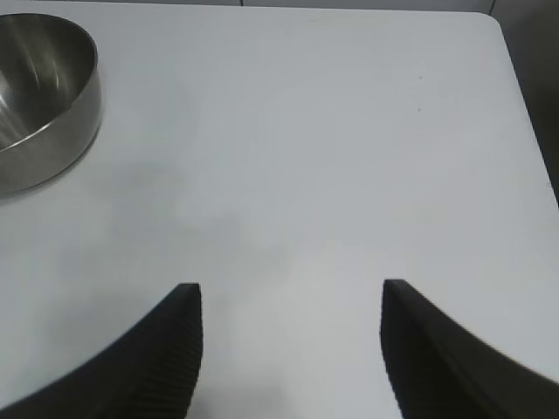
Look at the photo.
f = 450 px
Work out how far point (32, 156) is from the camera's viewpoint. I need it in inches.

14.5

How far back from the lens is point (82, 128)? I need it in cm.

40.4

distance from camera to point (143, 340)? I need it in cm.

8.8

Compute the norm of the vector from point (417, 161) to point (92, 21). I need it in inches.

18.5

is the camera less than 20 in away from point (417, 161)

yes

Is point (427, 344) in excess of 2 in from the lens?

yes

